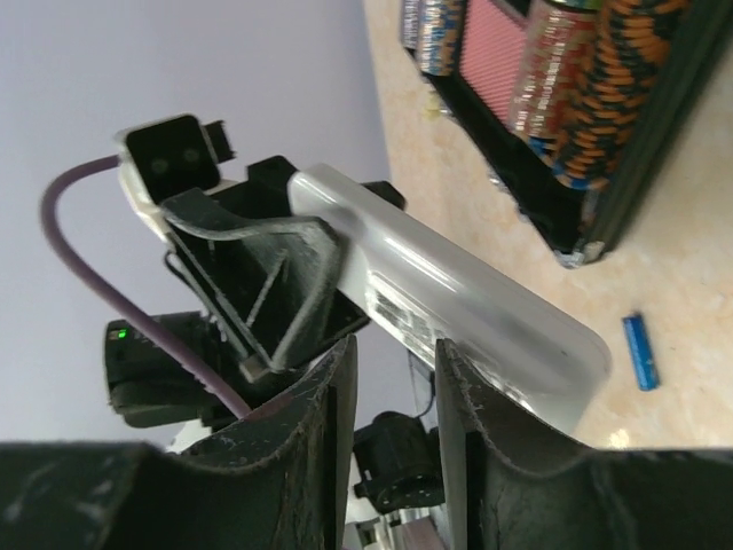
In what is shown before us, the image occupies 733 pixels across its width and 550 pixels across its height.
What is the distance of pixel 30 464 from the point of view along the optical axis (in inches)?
1.38

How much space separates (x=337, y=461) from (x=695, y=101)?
0.212m

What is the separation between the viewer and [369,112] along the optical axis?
0.735m

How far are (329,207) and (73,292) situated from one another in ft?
2.088

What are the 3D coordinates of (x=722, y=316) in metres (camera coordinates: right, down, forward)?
(0.168, 0.020, 0.218)

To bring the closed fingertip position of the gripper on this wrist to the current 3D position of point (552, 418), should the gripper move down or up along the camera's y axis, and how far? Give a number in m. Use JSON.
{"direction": "down", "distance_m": 0.020}

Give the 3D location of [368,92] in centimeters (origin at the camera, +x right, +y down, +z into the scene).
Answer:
(0.4, -26.7, 72.9)

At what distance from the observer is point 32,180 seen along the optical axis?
2.154 feet

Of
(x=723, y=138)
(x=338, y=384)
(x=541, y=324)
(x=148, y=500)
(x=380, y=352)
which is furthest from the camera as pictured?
(x=380, y=352)

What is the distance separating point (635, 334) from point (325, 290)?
0.190 meters

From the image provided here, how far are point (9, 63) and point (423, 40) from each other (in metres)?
0.539

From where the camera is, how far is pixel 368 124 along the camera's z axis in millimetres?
737

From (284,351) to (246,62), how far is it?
0.593 m

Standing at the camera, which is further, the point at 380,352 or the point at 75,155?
the point at 380,352

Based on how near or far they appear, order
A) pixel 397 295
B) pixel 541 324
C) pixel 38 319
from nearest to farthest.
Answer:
pixel 541 324 → pixel 397 295 → pixel 38 319

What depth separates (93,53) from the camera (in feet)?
2.125

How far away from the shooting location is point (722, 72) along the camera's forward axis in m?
0.194

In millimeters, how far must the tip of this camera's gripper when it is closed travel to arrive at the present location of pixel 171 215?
139

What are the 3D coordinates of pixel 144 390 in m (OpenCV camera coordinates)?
(-0.126, 0.066, 0.293)

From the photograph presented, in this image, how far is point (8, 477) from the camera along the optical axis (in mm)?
34

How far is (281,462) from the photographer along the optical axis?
0.063 meters

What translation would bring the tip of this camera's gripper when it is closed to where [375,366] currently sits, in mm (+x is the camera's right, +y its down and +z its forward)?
(7, 128, 666)

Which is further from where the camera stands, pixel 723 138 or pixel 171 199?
pixel 171 199

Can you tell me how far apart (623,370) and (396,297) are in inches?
8.16

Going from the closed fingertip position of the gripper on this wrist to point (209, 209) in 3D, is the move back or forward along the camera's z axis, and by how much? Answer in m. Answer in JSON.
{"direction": "forward", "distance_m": 0.088}

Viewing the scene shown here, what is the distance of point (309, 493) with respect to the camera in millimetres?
77
